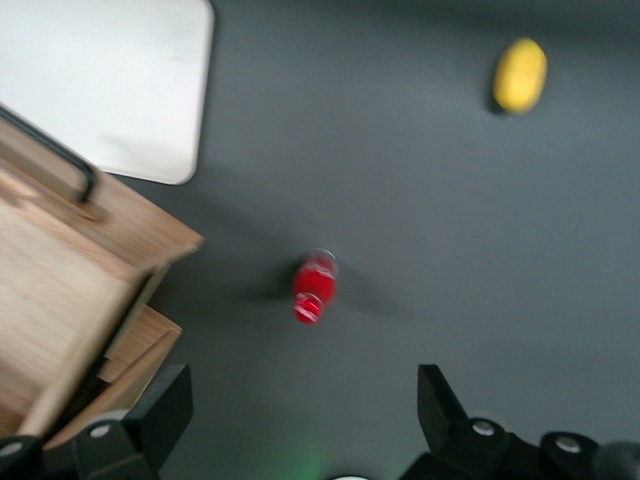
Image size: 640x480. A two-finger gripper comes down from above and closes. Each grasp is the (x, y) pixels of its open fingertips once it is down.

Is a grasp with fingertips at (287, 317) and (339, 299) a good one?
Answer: Yes

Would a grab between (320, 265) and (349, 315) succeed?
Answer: No

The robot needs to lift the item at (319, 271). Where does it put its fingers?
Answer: [[280, 308], [341, 297]]

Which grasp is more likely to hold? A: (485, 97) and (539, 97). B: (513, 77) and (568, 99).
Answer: A

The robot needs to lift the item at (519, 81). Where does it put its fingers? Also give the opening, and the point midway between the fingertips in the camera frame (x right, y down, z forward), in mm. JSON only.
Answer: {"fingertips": [[484, 75], [544, 88]], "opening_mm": 86, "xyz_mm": [263, -220, 530]}

